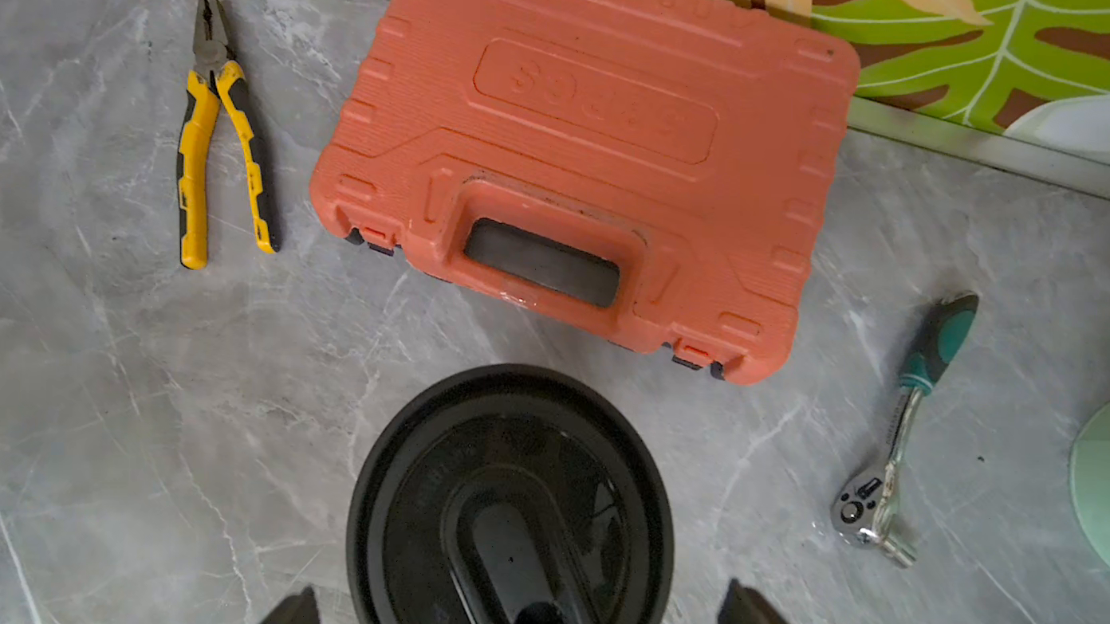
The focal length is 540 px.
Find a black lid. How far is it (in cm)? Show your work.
Position in the image: (507, 538)
Endpoints: (348, 548), (671, 548)
Apparent size = 671 - 348 = 323 px
Real size ≈ 8.7 cm
Distance = focal length * real size / apparent size = 540 * 8.7 / 323 = 14.5 cm
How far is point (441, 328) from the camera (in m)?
0.33
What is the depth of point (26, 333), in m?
0.34
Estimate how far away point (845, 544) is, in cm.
30.2
